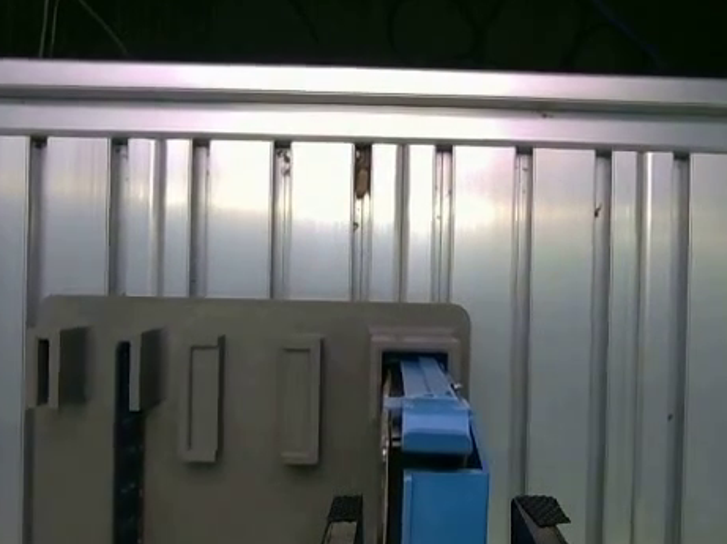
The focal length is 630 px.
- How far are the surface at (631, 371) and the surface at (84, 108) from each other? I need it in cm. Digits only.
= 30.2
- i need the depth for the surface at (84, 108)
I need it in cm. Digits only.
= 31.6
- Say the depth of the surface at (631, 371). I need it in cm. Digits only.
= 30.6
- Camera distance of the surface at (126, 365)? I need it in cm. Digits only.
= 28.4
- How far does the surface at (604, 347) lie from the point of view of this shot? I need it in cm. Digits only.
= 30.7
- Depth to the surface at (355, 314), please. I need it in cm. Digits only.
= 30.0
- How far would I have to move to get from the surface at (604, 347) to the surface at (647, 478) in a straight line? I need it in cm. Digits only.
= 6.9
